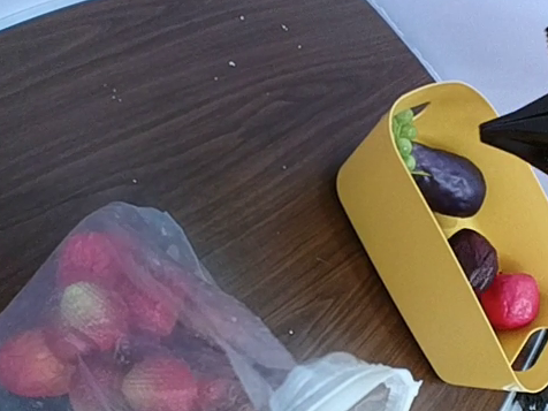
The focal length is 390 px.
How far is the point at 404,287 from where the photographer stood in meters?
0.35

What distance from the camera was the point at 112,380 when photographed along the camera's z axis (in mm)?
226

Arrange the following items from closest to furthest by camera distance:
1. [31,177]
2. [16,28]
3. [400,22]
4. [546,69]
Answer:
1. [31,177]
2. [16,28]
3. [546,69]
4. [400,22]

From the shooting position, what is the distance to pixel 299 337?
0.33 meters

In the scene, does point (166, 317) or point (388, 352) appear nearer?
point (166, 317)

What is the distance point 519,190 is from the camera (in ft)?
1.33

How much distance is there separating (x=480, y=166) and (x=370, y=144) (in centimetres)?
19.3

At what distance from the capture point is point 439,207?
40.8 centimetres

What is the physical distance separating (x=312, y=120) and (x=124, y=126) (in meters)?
0.20

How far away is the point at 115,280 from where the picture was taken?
25.4 cm

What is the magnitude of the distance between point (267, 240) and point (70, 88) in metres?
0.24

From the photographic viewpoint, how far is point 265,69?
432 mm

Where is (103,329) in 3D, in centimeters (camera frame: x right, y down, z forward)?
(-11.6, 8.3, 23.5)

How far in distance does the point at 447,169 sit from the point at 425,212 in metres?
0.13

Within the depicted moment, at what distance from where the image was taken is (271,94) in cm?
42.1

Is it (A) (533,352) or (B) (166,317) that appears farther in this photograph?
(A) (533,352)

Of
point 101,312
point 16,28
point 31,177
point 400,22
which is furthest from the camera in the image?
point 400,22

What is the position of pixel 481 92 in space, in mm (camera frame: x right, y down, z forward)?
(346, -191, 566)

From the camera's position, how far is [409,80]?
542 millimetres

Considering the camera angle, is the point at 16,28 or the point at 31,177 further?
the point at 16,28

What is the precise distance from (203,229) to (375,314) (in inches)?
7.52

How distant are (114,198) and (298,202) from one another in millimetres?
175

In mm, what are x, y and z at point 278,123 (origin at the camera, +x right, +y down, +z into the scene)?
(4, -88, 410)
